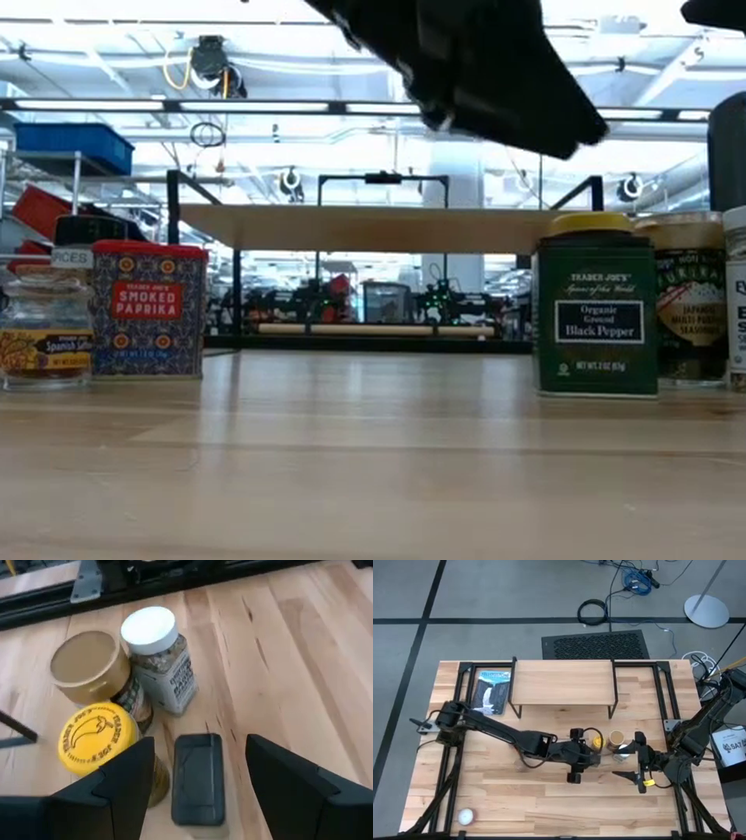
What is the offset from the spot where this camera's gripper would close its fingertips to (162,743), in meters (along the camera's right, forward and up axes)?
(-0.032, 0.150, -0.025)

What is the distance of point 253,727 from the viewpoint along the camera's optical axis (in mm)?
254

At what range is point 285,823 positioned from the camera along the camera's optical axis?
77 mm

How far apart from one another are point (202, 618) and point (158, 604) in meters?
0.083

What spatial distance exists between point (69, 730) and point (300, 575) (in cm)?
38.3

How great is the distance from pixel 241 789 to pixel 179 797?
0.309ft

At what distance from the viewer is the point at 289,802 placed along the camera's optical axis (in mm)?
74

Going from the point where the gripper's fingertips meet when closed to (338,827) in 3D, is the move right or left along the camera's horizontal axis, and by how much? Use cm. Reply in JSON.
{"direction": "right", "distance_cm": 2.6}

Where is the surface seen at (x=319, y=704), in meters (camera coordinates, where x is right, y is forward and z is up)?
(0.133, 0.255, -0.004)

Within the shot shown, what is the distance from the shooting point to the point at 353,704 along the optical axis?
249mm

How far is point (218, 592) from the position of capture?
15.11 inches

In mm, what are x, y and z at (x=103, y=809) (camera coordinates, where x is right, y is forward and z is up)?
(-18, 52, -23)

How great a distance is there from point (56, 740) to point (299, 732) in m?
0.262

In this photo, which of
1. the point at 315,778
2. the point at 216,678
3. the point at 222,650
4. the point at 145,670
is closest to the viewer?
the point at 315,778

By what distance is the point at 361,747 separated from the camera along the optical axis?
0.225 m

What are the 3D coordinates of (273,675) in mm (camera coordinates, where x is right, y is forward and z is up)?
(96, 283, 27)

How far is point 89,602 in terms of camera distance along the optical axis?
1.294 feet

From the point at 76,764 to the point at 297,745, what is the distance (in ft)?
0.628

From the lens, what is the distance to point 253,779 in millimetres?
100

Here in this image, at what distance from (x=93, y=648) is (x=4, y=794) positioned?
0.636 ft

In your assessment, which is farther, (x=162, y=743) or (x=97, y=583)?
(x=97, y=583)

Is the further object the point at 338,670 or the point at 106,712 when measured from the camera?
the point at 338,670

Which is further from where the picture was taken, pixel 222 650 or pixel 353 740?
pixel 222 650

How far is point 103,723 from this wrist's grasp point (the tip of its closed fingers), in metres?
0.073

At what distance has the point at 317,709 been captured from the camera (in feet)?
0.827

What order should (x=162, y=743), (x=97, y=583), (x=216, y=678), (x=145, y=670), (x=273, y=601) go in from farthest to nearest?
1. (x=97, y=583)
2. (x=273, y=601)
3. (x=216, y=678)
4. (x=162, y=743)
5. (x=145, y=670)

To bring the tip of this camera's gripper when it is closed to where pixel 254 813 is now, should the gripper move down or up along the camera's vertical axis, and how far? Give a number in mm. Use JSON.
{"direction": "down", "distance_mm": 75}
